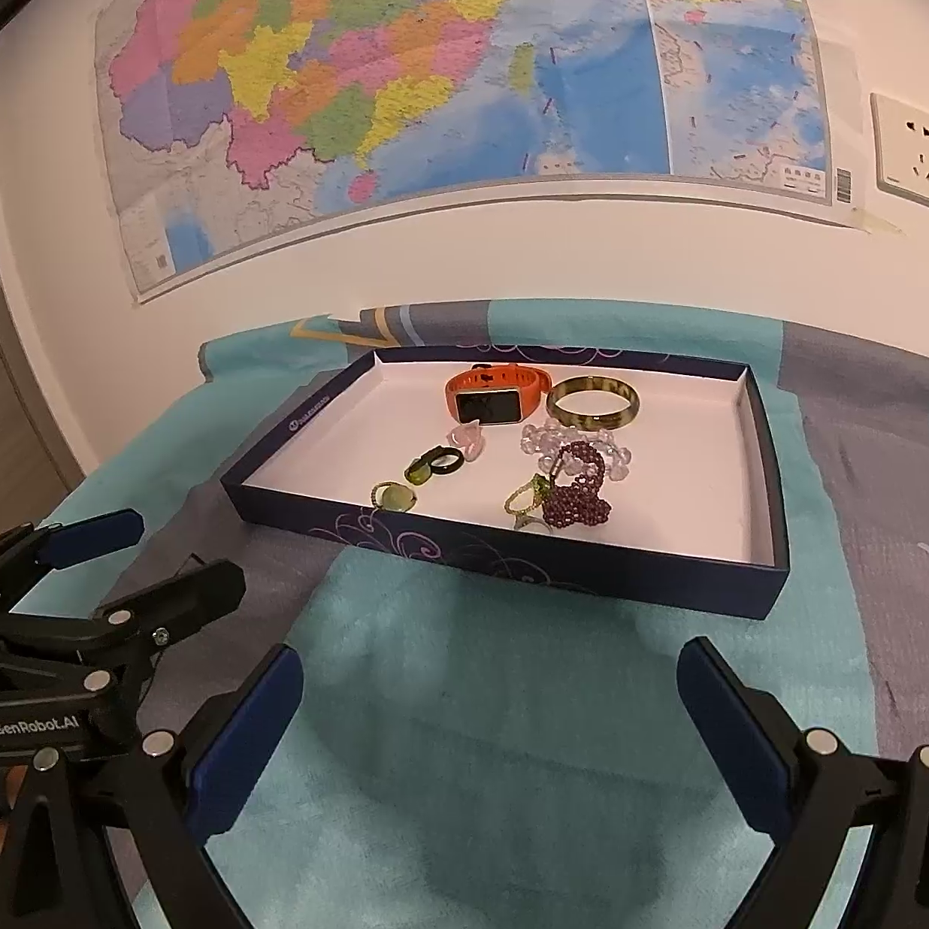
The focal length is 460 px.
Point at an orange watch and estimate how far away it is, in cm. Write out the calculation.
Location: (491, 393)
Edge pixels: (446, 395), (544, 393)
Apparent size = sqrt((544 - 446)^2 + (395 - 393)^2) = 98 px
True size: about 6.5 cm
Distance = focal length * true size / apparent size = 460 * 6.5 / 98 = 30.5 cm
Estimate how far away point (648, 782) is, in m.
0.127
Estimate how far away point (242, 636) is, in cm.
19.7
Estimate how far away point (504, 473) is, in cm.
26.0
